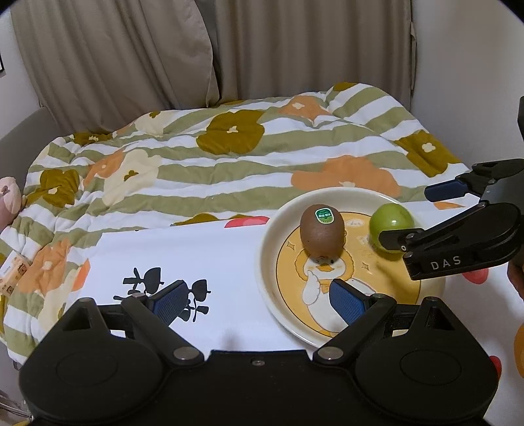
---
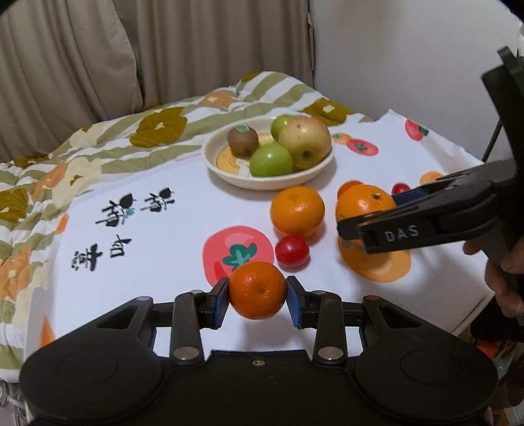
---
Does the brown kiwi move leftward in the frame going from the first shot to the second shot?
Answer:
yes
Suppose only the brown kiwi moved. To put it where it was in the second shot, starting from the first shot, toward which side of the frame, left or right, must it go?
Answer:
left
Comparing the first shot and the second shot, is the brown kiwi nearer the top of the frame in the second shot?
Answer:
yes
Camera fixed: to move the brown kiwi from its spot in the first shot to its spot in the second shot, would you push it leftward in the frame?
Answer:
yes
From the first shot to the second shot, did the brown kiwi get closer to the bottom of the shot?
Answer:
no
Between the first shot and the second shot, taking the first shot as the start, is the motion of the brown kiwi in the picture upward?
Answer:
yes
